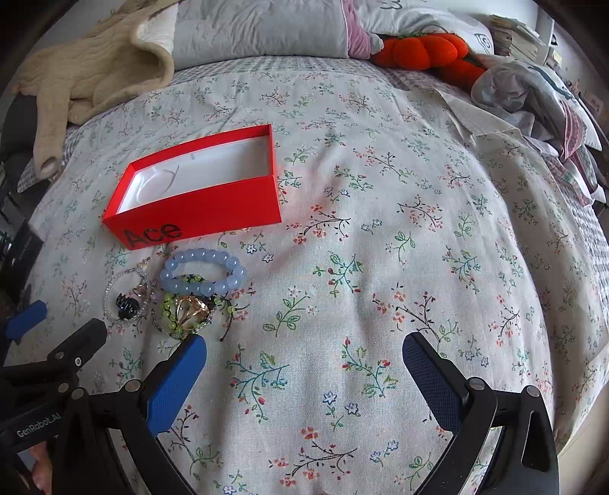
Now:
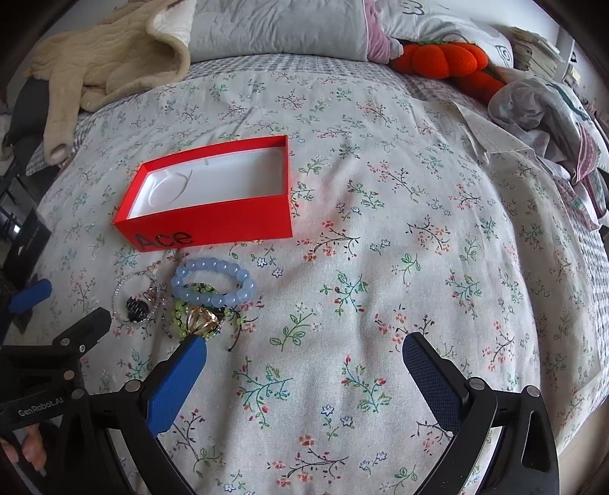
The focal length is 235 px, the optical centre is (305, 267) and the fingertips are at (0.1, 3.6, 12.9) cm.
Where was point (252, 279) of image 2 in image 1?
[242, 265]
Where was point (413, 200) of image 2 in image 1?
[402, 181]
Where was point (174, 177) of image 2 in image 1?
[161, 174]
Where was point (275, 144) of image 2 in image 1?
[259, 134]
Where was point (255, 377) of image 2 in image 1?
[249, 366]
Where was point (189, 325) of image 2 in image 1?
[179, 316]
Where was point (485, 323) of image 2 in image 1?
[488, 297]
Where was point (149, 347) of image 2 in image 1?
[140, 344]
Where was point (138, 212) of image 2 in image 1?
[127, 208]
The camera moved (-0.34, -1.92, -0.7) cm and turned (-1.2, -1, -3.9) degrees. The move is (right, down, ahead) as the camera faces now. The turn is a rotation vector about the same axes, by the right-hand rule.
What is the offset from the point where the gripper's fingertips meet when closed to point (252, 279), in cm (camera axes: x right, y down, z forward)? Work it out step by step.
Same point in image 1: (242, 265)
Lens distortion: small
With the camera's turn undone = (242, 265) rotated by (1.2, 1, 3.9) degrees = (247, 256)
Parallax in y = 256 - 279 = -23 px
Pixels from centre = 256 - 267 = -11 px
Depth = (focal length * move down - pixels from centre * move ahead) / parallax = (235 * (-1.92) - (-11) * (-0.7)) / (-23) = (-451.2 - 7.7) / (-23) = -458.9 / (-23) = 20.0 cm
Right of the camera = (x - centre x) * depth / focal length = (252 - 305) * 20.0 / 235 = -4.5 cm
Down from the camera = (y - centre y) * depth / focal length = (279 - 267) * 20.0 / 235 = 1.0 cm
Offset = (right, down, depth) - fingertips = (-4.5, 1.0, 20.0) - (0.1, 3.6, 12.9) = (-4.6, -2.6, 7.1) cm
Between the fingers? no
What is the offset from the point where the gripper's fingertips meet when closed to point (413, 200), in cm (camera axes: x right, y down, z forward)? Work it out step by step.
Same point in image 1: (402, 181)
Lens distortion: too large to triangulate
Depth by eye ~ 25.6 cm
Right of the camera ~ 13.1 cm
Down from the camera ~ -8.2 cm
Offset = (right, down, depth) - fingertips = (13.1, -8.2, 25.6) - (0.1, 3.6, 12.9) = (13.0, -11.8, 12.7) cm
Between the fingers? no
